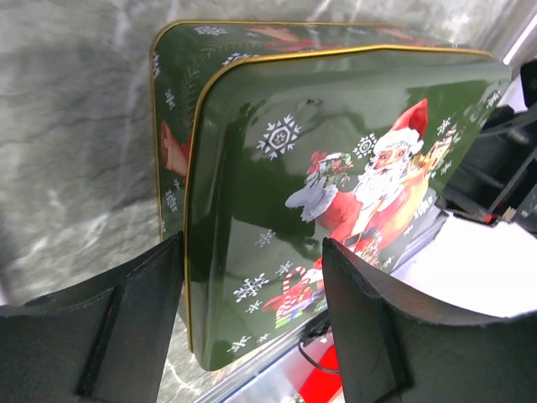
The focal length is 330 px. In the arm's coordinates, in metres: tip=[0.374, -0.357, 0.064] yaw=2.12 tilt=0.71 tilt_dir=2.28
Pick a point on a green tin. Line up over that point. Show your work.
Green tin: pixel (303, 133)
Where the gripper would land: (254, 242)
Offset right in the image ≈ 0.010 m
Offset up in the image ≈ 0.059 m
Image right, in the arm's axes = (cos(yaw), sin(yaw)) = (cos(2.12), sin(2.12)) = (-0.522, 0.853)
Image up, in the arm's axes = (-sin(yaw), cos(yaw)) = (-0.853, -0.522)
Move = offset right × image right + offset up × image up = 0.010 × (-0.522, 0.853) + 0.059 × (-0.853, -0.522) = (-0.056, -0.022) m
Goal = tip + move = (0.374, -0.357) + (-0.056, -0.022) = (0.318, -0.379) m
Distance to move = √((-0.056)² + (-0.022)²) = 0.060 m
Lined up already (within 0.02 m)? 0.060 ≥ 0.02, so no
